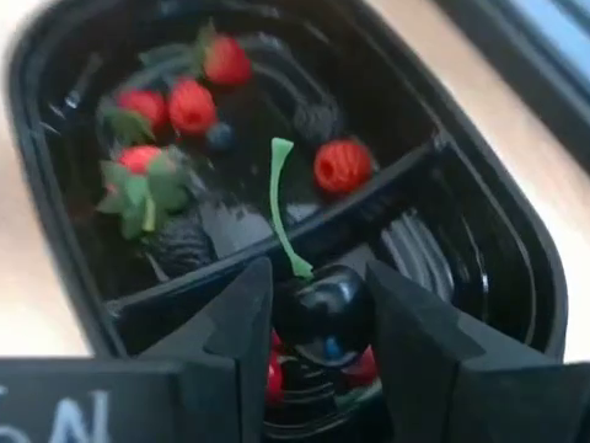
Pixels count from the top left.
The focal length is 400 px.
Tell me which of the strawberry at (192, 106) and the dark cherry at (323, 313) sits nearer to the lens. the dark cherry
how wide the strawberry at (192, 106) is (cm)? roughly 2.2 cm
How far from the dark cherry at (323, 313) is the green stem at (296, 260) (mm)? roughly 55 mm
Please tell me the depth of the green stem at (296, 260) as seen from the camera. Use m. roughly 0.151 m
